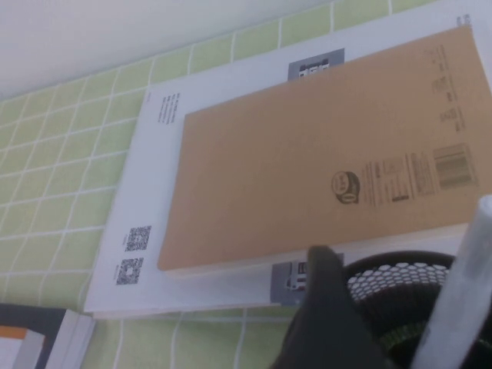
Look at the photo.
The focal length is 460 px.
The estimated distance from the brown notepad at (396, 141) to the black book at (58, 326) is 26.6 centimetres.
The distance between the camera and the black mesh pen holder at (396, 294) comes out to 18.1 centimetres.
